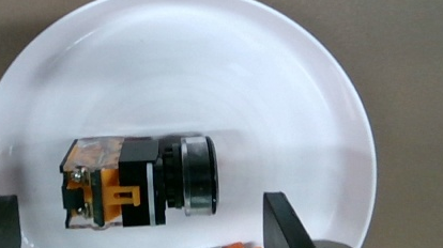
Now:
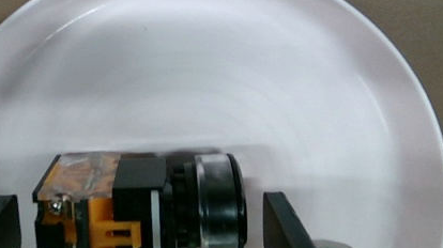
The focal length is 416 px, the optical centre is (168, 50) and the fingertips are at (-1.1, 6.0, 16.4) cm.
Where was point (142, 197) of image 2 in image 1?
[140, 168]
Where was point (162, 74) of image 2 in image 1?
[157, 75]
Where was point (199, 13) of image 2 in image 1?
[185, 28]
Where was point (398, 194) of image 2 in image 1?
[340, 166]
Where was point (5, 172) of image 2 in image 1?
[36, 152]
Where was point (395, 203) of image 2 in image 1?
[338, 173]
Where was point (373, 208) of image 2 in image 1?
[322, 178]
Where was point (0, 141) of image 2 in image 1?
[32, 129]
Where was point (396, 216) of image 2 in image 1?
[339, 183]
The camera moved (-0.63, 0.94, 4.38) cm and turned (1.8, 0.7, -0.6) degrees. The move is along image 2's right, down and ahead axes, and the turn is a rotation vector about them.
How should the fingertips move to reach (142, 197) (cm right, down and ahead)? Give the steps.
Same point in image 1: (140, 168)
Lens distortion: small
With the camera's turn undone = (140, 168) rotated by (-1.8, -0.7, 0.6) degrees = (133, 182)
Disparity in y = 182 - 197 = -15 px
Pixels from centre = 182 - 50 = 132 px
Depth = (focal length · move down - pixels from centre · move ahead) / disparity = (416 · 0.94 - 132 · 4.38) / (-15) = (391.04 - 578.16) / (-15) = -187.12 / (-15) = 12.5 cm
Right of the camera = (x - centre x) · depth / focal length = (142 - 168) · 12.5 / 416 = -0.8 cm
Down from the camera = (y - centre y) · depth / focal length = (197 - 50) · 12.5 / 416 = 4.4 cm
Offset = (right, down, depth) - fingertips = (-0.8, 4.4, 12.5) - (-1.1, 6.0, 16.4) = (0.3, -1.6, -3.9) cm
Between the fingers? no
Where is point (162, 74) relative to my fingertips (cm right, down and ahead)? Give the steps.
Same point in image 1: (157, 75)
Lens distortion: small
With the camera's turn undone = (157, 75) rotated by (-1.8, -0.7, 0.6) degrees = (152, 88)
Disparity in y = 88 - 74 = 14 px
Pixels from centre = 88 - 50 = 38 px
Depth = (focal length · move down - pixels from centre · move ahead) / disparity = (416 · 0.94 - 38 · 4.38) / 14 = (391.04 - 166.44) / 14 = 224.6 / 14 = 16.0 cm
Right of the camera = (x - centre x) · depth / focal length = (162 - 168) · 16.0 / 416 = -0.2 cm
Down from the camera = (y - centre y) · depth / focal length = (74 - 50) · 16.0 / 416 = 0.9 cm
Offset = (right, down, depth) - fingertips = (-0.2, 0.9, 16.0) - (-1.1, 6.0, 16.4) = (0.9, -5.1, -0.4) cm
Between the fingers? no
